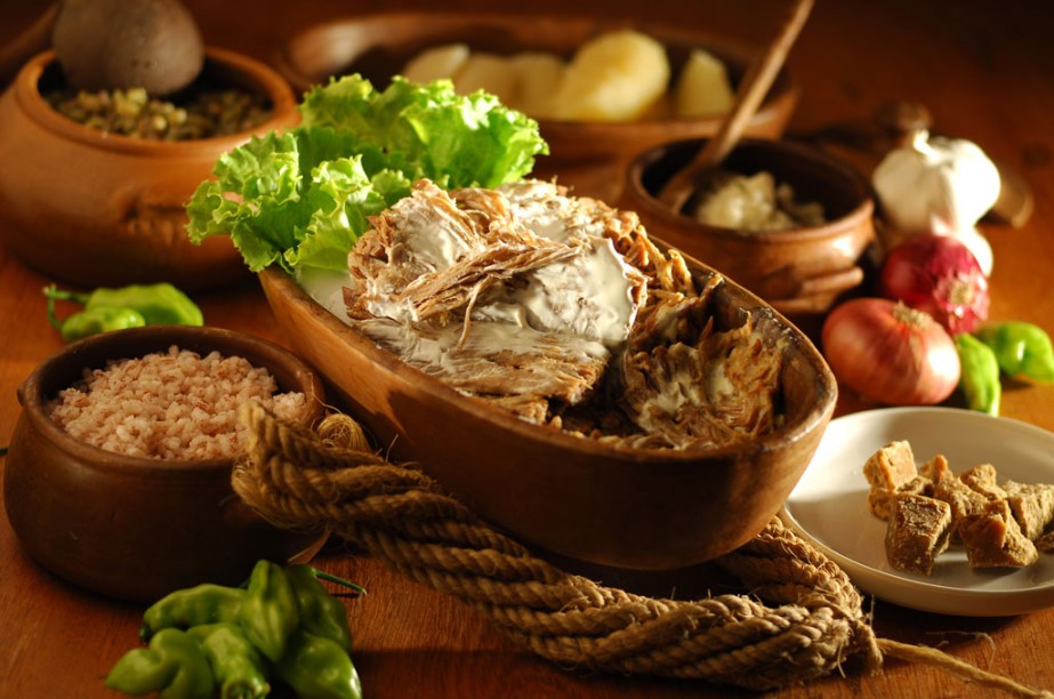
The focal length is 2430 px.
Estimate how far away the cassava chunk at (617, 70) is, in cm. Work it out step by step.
Opposite edges: (558, 83), (668, 83)
Actual size ≈ 6.0 cm
Size in the image = 668 - 558 = 110 px
Depth = focal length × actual size / size in the image = 2430 × 6.0 / 110 = 132.5 cm
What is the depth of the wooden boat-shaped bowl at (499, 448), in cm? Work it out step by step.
Opposite edges: (299, 358), (829, 369)
Actual size ≈ 19.2 cm
Size in the image = √((829 - 299)² + (369 - 358)²) = 530 px
Depth = focal length × actual size / size in the image = 2430 × 19.2 / 530 = 88.0 cm
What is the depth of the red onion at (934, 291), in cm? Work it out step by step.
Opposite edges: (886, 256), (987, 315)
Actual size ≈ 5.6 cm
Size in the image = √((987 - 886)² + (315 - 256)²) = 117 px
Depth = focal length × actual size / size in the image = 2430 × 5.6 / 117 = 116.3 cm
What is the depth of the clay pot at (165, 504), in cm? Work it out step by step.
Opposite edges: (15, 536), (326, 536)
Actual size ≈ 11.6 cm
Size in the image = 326 - 15 = 311 px
Depth = focal length × actual size / size in the image = 2430 × 11.6 / 311 = 90.6 cm
